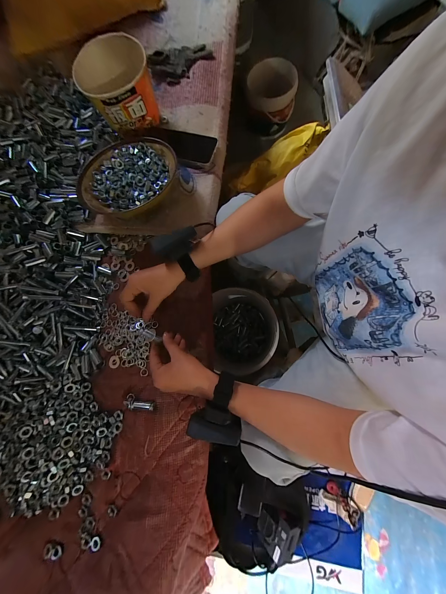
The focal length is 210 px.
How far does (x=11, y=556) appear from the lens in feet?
1.082

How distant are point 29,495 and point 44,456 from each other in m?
0.066

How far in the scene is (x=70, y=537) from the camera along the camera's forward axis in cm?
32.9

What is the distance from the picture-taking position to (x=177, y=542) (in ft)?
0.999

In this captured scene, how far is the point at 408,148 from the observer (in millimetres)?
166

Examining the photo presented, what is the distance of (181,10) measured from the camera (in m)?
0.552

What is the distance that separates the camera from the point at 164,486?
1.081 ft

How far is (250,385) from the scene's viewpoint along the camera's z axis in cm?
31.6

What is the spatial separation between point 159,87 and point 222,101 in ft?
0.532

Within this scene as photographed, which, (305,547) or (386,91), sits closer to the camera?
(386,91)

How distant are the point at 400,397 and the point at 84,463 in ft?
1.540

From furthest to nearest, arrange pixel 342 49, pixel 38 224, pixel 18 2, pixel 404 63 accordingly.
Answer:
pixel 342 49
pixel 18 2
pixel 38 224
pixel 404 63

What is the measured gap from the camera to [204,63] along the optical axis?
508mm

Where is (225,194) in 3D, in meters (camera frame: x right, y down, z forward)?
(0.009, -0.371, 0.750)

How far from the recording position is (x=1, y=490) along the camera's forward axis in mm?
352

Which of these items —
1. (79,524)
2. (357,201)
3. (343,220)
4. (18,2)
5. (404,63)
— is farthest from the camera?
(18,2)

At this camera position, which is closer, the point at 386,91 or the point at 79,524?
the point at 386,91

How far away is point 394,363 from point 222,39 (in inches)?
32.36

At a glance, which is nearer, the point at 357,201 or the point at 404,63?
the point at 404,63

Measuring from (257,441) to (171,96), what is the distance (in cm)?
75.3

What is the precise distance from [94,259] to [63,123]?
0.358m

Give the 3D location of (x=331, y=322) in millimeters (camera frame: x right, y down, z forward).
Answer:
(176, 41, 337)

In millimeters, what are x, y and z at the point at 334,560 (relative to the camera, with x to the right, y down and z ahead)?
(250, 591, 467)
